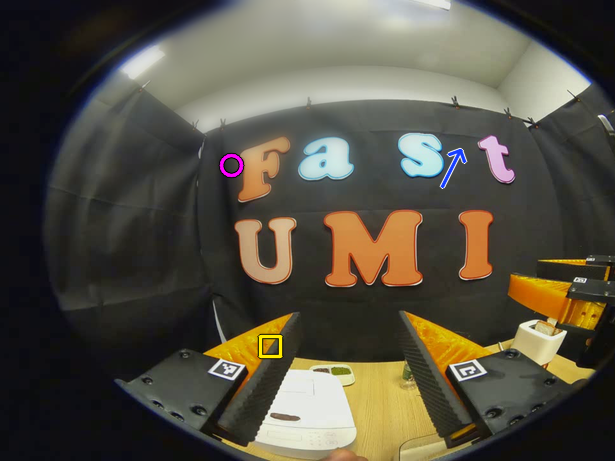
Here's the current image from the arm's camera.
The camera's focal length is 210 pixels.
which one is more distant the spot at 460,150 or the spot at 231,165 That would be the spot at 231,165.
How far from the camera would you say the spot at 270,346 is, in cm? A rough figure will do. 10 centimetres, roughly.
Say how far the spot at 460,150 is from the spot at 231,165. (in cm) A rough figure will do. That's roughly 109 centimetres.
